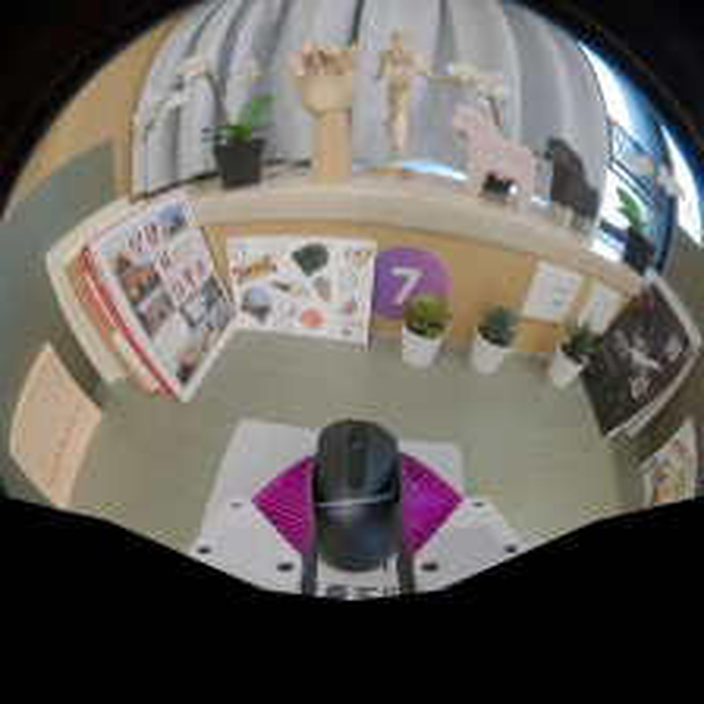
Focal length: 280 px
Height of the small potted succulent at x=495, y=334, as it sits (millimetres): 92
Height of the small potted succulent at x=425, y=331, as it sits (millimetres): 92
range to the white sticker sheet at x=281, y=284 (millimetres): 364
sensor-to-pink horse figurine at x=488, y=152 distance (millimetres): 269
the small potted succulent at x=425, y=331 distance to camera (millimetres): 336
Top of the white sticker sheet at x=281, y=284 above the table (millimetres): 138
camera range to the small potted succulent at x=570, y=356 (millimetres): 322
